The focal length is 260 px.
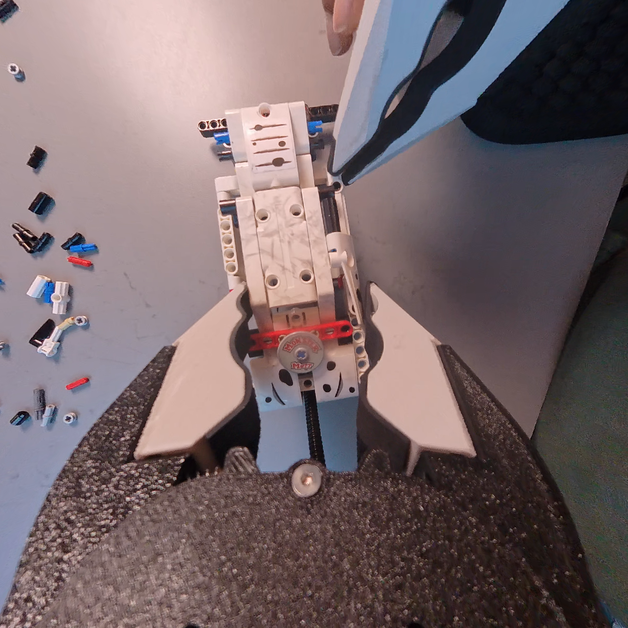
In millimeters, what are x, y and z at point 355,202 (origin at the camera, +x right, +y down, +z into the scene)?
(33, -89, 210)

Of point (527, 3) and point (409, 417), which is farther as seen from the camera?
point (527, 3)

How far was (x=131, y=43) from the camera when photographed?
0.641 feet

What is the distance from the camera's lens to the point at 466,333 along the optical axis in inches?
8.64

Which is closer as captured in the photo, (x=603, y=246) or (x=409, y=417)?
(x=409, y=417)

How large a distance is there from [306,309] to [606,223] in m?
0.271

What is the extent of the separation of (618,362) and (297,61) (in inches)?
12.56

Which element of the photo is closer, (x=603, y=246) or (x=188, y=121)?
(x=188, y=121)

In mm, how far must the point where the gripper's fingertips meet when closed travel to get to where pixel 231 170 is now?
127

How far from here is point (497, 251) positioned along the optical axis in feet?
0.710

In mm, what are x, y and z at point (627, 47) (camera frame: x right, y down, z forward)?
(226, -192, 190)

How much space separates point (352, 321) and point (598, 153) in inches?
10.27

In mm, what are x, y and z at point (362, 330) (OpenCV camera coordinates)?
(25, 9, 138)

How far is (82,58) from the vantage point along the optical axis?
19.5cm

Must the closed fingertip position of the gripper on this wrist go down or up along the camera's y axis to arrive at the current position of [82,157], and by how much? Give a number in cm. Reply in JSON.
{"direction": "up", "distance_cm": 10.4}

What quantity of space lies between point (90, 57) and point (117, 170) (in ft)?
0.269

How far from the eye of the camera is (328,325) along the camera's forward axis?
0.131 m

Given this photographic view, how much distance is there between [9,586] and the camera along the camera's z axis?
8.41 inches

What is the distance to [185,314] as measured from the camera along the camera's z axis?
0.209 meters

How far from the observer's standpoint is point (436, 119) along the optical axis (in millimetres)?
116

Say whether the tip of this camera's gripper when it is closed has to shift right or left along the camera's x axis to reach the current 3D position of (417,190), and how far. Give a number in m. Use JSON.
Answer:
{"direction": "right", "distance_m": 0.083}

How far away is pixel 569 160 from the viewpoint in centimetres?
21.4

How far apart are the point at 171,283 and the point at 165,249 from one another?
27 millimetres

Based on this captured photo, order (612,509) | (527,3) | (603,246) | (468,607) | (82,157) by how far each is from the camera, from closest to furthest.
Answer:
(468,607) < (527,3) < (612,509) < (82,157) < (603,246)

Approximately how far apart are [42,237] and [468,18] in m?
0.283

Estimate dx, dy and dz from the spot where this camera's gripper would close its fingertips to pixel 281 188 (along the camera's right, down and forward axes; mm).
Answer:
(-16, -46, -26)

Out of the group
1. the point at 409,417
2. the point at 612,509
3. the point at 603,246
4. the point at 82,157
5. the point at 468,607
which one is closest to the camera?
the point at 468,607
